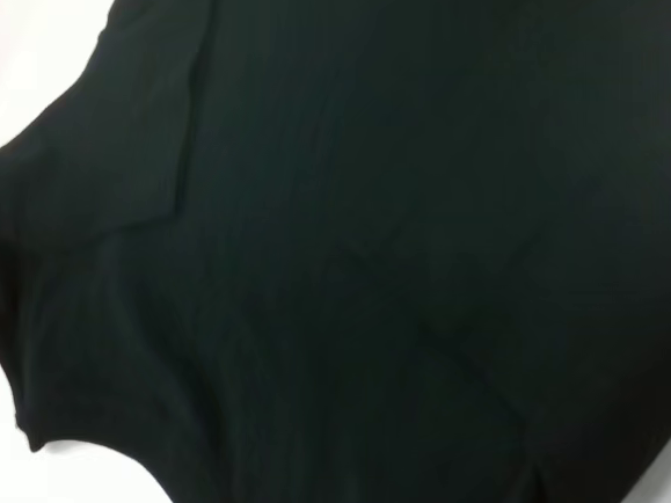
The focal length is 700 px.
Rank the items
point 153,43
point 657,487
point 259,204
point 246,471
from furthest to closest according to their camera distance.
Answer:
point 153,43
point 259,204
point 246,471
point 657,487

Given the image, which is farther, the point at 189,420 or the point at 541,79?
the point at 189,420

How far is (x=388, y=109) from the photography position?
317 millimetres

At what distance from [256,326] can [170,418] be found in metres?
0.06

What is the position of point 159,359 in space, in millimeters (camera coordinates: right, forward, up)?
(-88, 353, -54)

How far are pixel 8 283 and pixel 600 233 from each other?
385 millimetres

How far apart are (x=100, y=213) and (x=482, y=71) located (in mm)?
256

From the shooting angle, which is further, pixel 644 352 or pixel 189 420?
pixel 189 420

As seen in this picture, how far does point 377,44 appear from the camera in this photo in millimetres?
337

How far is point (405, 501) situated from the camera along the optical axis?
244 millimetres

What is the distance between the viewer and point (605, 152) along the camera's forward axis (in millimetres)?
244

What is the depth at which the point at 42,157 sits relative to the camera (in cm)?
50.4

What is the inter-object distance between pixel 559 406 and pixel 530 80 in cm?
12.8

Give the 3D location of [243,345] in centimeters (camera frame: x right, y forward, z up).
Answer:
(-4.2, 32.1, -4.3)

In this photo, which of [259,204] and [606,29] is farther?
[259,204]

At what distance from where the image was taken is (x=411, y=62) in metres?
0.32

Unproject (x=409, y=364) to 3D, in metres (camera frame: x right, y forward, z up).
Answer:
(0.028, 0.262, -0.042)

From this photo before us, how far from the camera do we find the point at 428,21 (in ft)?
1.05

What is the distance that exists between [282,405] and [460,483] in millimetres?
89

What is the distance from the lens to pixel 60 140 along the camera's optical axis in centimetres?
49.9

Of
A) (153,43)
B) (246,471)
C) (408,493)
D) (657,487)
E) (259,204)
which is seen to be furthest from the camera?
(153,43)

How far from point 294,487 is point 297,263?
97 millimetres

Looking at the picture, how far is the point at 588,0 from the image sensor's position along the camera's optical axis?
270 millimetres
